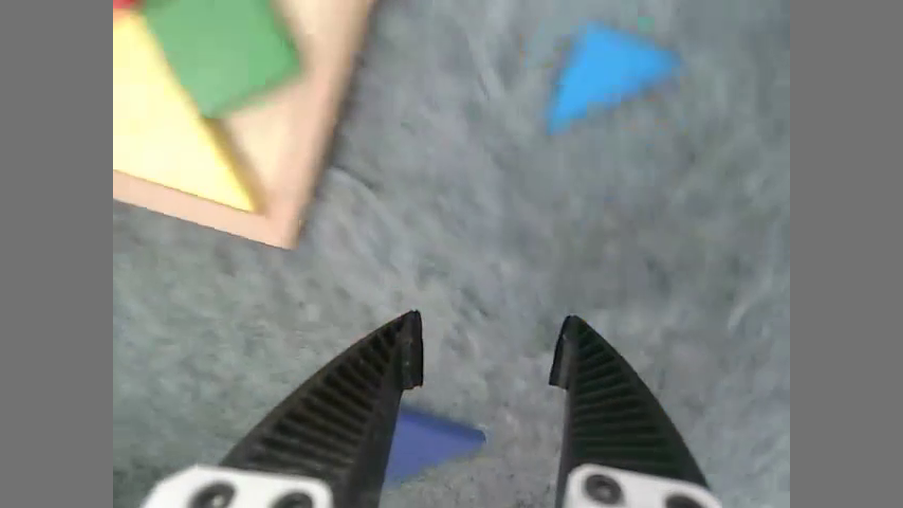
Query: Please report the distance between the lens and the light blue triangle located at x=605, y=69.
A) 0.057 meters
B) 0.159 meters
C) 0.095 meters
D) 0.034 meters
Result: B)
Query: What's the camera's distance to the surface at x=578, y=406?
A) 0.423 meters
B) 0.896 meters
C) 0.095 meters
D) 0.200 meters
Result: C)
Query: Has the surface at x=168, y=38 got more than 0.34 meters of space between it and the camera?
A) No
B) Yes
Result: A)
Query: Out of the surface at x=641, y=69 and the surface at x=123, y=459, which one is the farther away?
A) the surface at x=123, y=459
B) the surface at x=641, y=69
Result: A)
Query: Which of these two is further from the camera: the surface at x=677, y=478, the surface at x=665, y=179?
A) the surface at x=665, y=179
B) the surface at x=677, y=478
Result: A)
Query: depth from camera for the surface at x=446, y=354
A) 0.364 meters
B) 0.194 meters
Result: B)
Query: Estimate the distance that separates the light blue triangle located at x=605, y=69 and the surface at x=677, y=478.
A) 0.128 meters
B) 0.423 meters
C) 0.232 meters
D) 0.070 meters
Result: A)
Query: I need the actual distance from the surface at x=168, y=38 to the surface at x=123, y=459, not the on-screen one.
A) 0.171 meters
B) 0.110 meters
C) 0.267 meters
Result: A)
